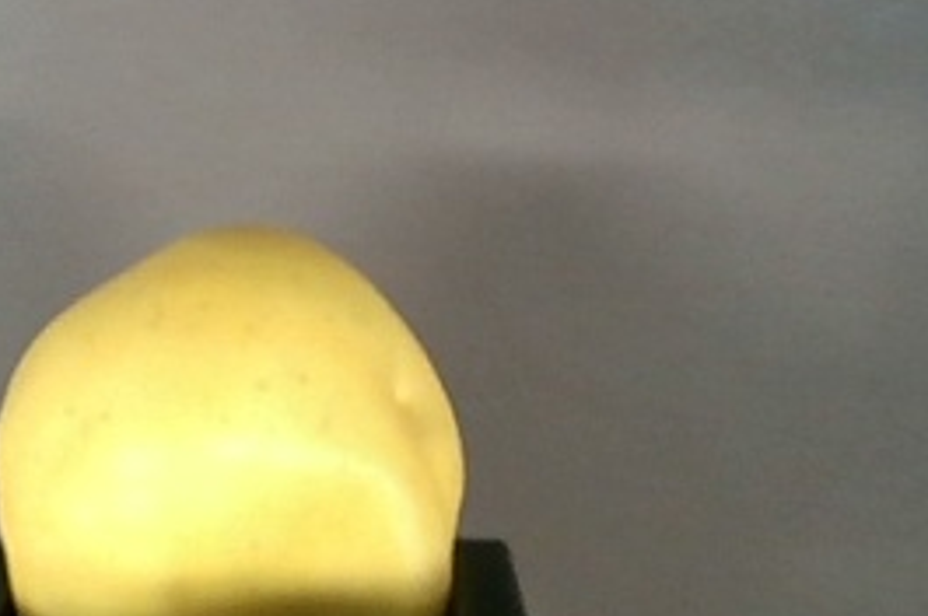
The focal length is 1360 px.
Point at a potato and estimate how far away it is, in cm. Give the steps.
Location: (225, 432)
Opposite edges: (19, 605), (442, 605)
Size in the image = 442 - 19 = 423 px
True size ~ 4.2 cm
Depth = focal length * true size / size in the image = 1360 * 4.2 / 423 = 13.5 cm
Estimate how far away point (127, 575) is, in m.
0.127
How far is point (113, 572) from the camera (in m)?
0.127
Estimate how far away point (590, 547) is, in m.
0.253
